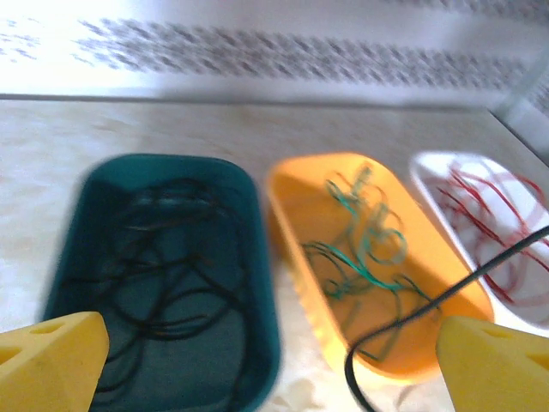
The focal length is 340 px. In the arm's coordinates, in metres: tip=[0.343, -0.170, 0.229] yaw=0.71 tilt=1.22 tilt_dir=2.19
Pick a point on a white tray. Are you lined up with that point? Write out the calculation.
White tray: at (425, 167)
Going straight down, the gripper lands: below the picture
Error right in the picture ≈ 0.252 m
Error up in the picture ≈ 0.316 m
Picture right, in the arm's axes = (cos(yaw), sin(yaw)) = (cos(0.71), sin(0.71)) = (0.758, 0.652)
Picture up, in the arm's axes = (-sin(yaw), cos(yaw)) = (-0.652, 0.758)
Move = error right · picture right + error up · picture up = 0.252 · (0.758, 0.652) + 0.316 · (-0.652, 0.758) = (-0.015, 0.404) m
Goal = tip + move = (0.343, -0.170) + (-0.015, 0.404) = (0.328, 0.234) m
Length of the move = √((-0.015)² + 0.404²) = 0.404 m
Lined up (within 0.02 m)? 0.404 ≥ 0.02, so no
